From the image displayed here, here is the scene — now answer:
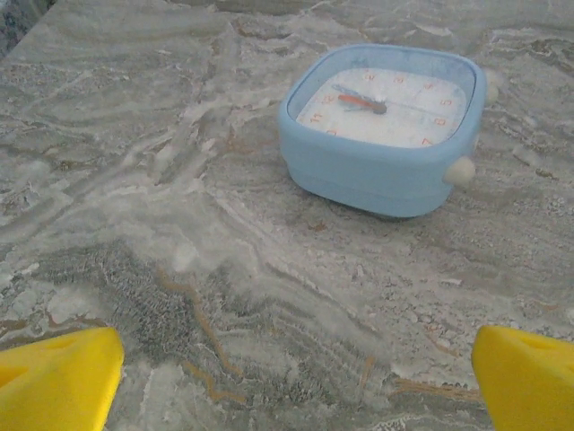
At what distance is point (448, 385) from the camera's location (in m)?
0.135

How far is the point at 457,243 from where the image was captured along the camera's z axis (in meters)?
0.170

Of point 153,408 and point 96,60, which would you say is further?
point 96,60

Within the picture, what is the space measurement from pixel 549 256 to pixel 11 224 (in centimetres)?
27.0

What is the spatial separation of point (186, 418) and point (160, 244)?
0.079m

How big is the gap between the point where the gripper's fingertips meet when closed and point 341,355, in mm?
57

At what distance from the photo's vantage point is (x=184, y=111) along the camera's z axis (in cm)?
23.0

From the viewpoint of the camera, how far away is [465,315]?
0.493 feet

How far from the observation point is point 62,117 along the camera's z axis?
229mm

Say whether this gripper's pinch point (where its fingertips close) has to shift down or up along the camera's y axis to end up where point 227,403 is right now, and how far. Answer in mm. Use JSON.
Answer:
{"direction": "down", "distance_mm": 36}

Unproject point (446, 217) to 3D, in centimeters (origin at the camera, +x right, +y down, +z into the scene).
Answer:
(7.9, 0.1, 17.9)

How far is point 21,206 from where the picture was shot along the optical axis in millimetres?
187

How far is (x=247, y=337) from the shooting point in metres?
0.147

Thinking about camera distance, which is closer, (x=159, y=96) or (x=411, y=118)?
(x=411, y=118)

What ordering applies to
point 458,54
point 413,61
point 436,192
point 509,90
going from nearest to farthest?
point 436,192 → point 413,61 → point 509,90 → point 458,54

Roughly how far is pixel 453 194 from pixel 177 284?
0.148 m

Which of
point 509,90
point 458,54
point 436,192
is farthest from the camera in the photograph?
point 458,54

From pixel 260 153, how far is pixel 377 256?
0.295ft

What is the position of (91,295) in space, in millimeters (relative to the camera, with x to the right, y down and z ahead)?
(-91, 36, 158)

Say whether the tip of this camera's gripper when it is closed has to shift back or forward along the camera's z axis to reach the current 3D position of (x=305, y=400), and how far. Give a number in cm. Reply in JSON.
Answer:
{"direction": "forward", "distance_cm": 4.0}

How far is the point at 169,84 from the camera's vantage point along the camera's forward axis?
0.247 meters

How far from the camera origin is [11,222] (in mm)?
182

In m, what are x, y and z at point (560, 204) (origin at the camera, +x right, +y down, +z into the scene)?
(0.141, -0.006, 0.183)

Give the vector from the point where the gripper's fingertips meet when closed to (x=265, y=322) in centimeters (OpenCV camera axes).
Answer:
(-1.2, 1.0, 5.7)

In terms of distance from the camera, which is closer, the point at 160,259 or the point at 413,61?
the point at 160,259

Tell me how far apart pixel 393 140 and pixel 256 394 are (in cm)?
12.0

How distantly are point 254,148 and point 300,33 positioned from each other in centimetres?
13.4
